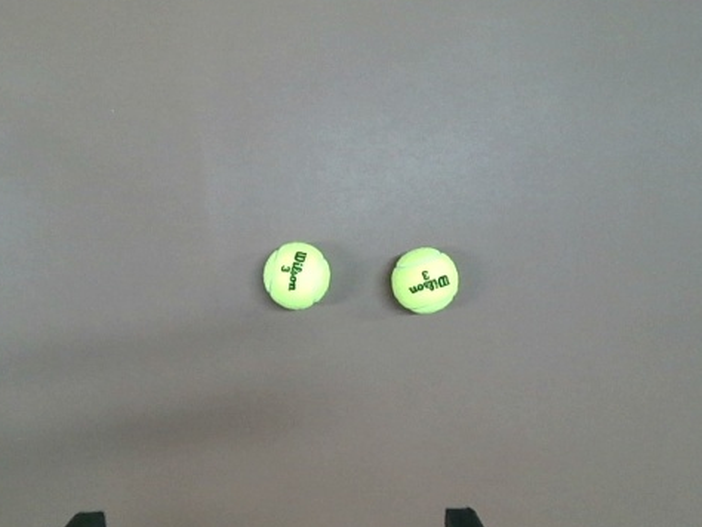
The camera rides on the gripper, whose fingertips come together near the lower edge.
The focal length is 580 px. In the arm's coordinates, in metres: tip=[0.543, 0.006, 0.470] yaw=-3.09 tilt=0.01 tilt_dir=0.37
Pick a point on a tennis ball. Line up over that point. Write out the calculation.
Tennis ball: at (296, 268)
Where the gripper would land: (304, 314)
Offset right in the picture ≈ -0.005 m
Offset up in the picture ≈ 0.053 m
Picture right, in the arm's axes = (cos(yaw), sin(yaw)) = (cos(-3.09), sin(-3.09)) = (-0.999, -0.052)
Picture up, in the arm's axes = (-sin(yaw), cos(yaw)) = (0.052, -0.999)
Move = offset right × picture right + offset up × picture up = -0.005 × (-0.999, -0.052) + 0.053 × (0.052, -0.999) = (0.008, -0.053) m
Goal = tip + move = (0.543, 0.006) + (0.008, -0.053) = (0.551, -0.047) m
Length of the move = √(0.008² + (-0.053)²) = 0.054 m
Lined up before the move (within 0.02 m)? 0.054 ≥ 0.02, so no
